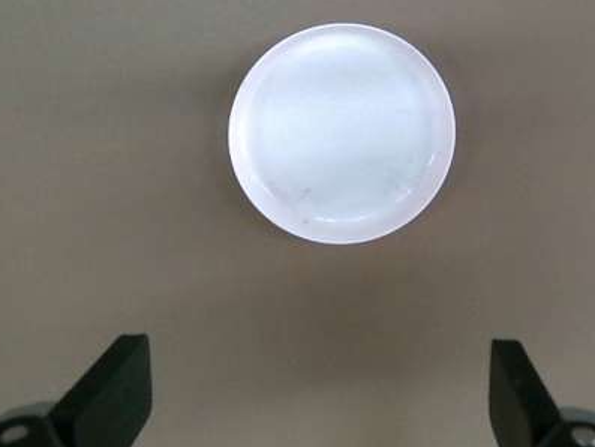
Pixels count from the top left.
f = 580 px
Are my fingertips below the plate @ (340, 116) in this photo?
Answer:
yes
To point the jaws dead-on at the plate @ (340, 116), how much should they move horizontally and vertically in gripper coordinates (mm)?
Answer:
left: 5 / up: 43
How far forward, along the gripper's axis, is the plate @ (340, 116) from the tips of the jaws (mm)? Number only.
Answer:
329
